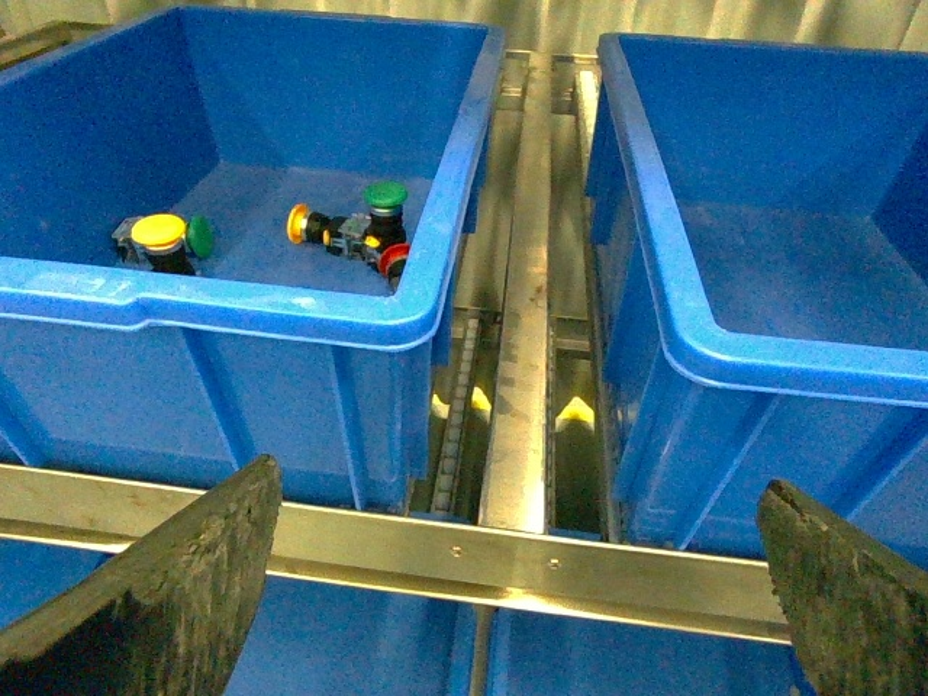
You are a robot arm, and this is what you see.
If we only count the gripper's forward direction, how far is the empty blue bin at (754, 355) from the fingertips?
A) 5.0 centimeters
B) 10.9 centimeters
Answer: B
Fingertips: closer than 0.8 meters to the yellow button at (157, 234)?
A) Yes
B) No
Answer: A
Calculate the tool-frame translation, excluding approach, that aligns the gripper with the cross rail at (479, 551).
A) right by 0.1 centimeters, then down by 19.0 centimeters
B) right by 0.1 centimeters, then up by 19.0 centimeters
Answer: A
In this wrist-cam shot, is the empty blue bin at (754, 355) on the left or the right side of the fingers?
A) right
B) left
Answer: A
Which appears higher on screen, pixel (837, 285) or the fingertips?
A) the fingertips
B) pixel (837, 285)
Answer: B
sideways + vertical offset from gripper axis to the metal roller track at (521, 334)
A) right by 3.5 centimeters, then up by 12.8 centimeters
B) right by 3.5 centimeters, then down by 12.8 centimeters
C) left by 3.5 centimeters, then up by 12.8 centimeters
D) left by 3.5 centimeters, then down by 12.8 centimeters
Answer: B
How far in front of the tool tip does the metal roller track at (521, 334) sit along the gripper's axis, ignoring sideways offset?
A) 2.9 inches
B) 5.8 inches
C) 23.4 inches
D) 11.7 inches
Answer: D
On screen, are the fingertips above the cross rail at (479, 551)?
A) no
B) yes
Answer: B
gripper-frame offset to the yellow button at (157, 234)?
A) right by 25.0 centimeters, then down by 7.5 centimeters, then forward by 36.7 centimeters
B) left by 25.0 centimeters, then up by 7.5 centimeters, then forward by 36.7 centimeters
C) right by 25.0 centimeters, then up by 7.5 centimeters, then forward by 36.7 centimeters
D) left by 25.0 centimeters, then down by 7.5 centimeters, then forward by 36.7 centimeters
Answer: D
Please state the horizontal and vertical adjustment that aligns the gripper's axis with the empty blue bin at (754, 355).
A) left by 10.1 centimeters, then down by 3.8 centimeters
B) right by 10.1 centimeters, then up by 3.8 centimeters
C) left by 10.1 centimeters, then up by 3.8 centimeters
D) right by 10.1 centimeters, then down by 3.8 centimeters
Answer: D
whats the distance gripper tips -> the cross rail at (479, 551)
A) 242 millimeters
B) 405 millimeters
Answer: A
